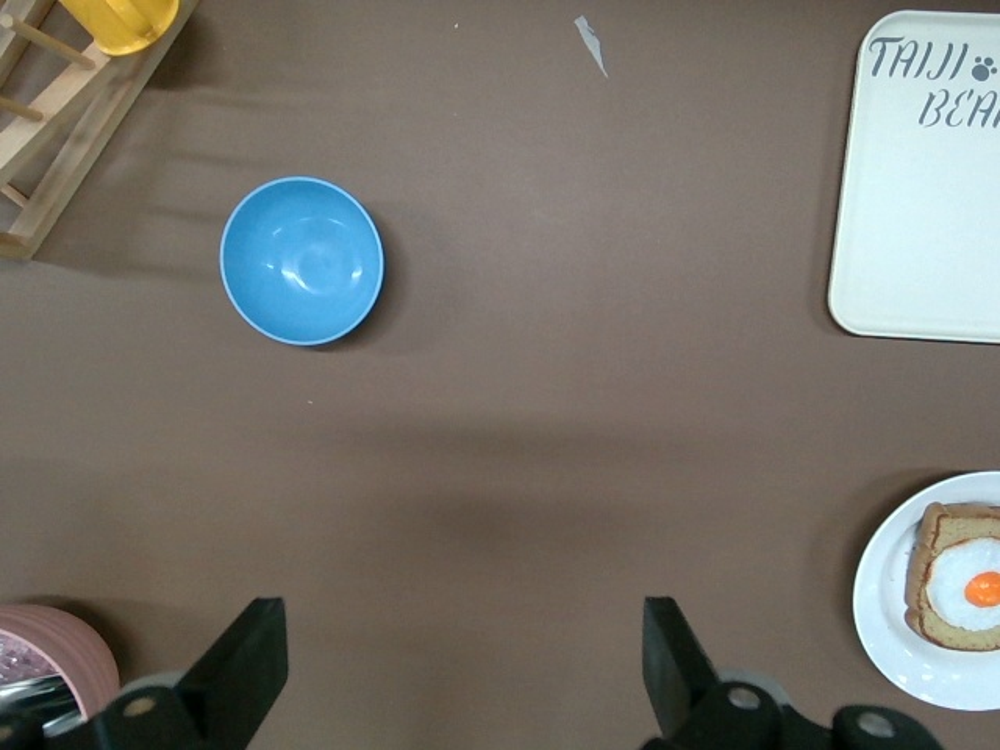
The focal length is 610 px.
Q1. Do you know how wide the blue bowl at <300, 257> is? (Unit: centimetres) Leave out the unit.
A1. 13

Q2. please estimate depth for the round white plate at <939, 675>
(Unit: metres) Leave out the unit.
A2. 0.55

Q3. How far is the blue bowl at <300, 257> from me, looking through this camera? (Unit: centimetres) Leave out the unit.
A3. 53

